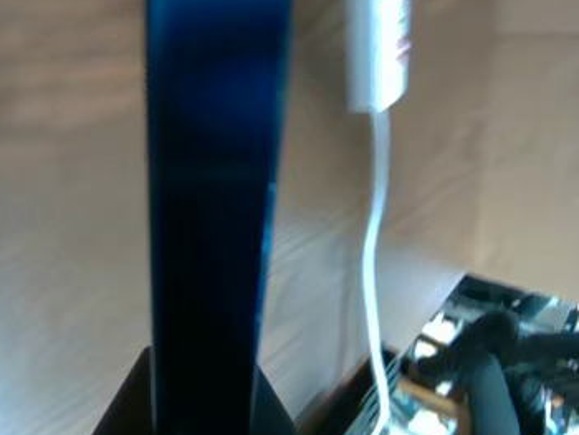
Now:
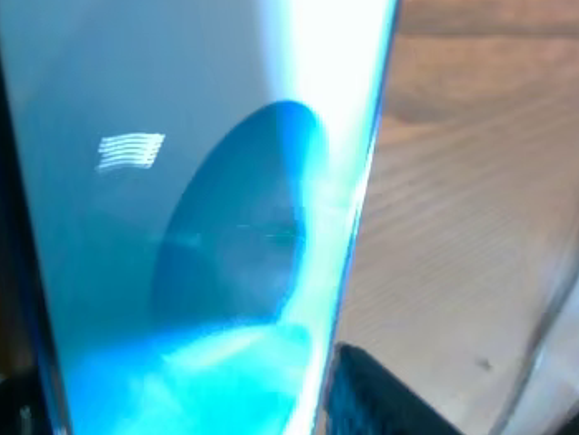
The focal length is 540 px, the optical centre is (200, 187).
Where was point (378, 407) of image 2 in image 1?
on the gripper
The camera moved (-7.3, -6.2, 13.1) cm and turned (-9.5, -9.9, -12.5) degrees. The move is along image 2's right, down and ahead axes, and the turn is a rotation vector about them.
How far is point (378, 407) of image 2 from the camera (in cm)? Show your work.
Same point in image 1: it moves with the camera, so can't triangulate
Depth: about 7.0 cm
